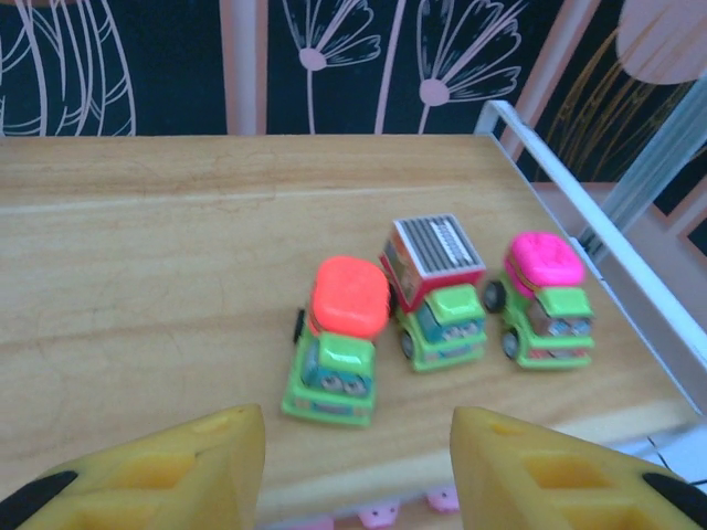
If a line-scan sensor read this frame column by column starting from the right edge, which would it capture first, the magenta-topped truck near (x=544, y=296) or the red box truck near (x=433, y=289)?
Answer: The magenta-topped truck.
Which of the red box truck near (x=433, y=289) or the magenta-topped truck near (x=544, y=296) does not have the other one to its right, from the camera's view?
Answer: The magenta-topped truck.
